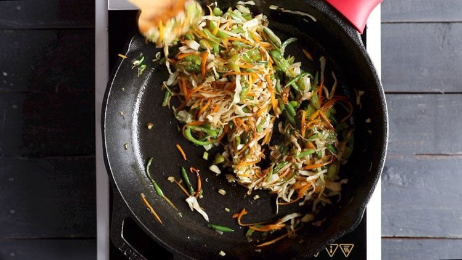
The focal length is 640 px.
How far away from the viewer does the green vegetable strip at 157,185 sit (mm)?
Measured from the camera, the green vegetable strip at 157,185 is 702 millimeters away.

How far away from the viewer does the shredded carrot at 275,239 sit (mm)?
Measured from the camera, the shredded carrot at 275,239 is 696 millimeters away.

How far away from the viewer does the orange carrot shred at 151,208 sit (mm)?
Measured from the camera, the orange carrot shred at 151,208 is 685 millimeters away.

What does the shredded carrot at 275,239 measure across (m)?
For the shredded carrot at 275,239, the width is 0.004 meters.

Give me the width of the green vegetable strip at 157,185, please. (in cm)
To fit around the green vegetable strip at 157,185, the fingers should spread 0.5 centimeters.

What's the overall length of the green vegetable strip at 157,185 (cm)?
The real-world length of the green vegetable strip at 157,185 comes to approximately 5.9 centimeters.

